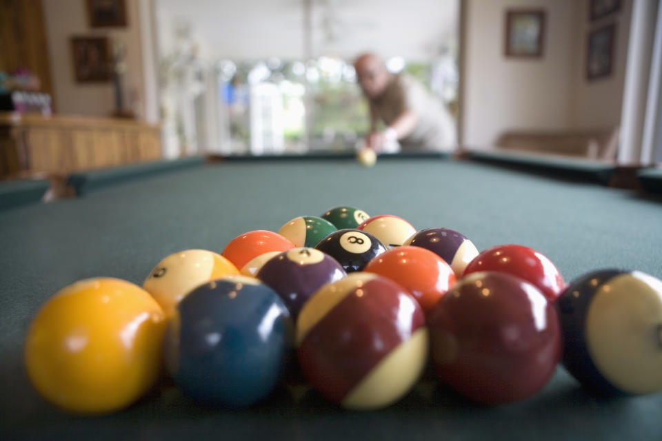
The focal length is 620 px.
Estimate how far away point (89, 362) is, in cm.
29.6
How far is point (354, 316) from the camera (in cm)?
30.3
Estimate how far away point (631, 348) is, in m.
0.302
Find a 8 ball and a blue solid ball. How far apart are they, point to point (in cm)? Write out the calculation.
8 ball: at (352, 248), depth ≈ 43.3 cm
Blue solid ball: at (229, 342), depth ≈ 29.8 cm
Offset in the image plane ≈ 7.4 cm
Depth offset = 43.3 - 29.8 = 13.5 cm
Total distance = √(offset in the image plane² + depth offset²) = √(7.4² + 13.5²) = 15.4 cm
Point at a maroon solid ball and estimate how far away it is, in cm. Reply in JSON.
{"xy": [495, 338], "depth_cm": 29.6}
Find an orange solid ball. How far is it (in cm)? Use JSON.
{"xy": [415, 273], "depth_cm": 36.4}
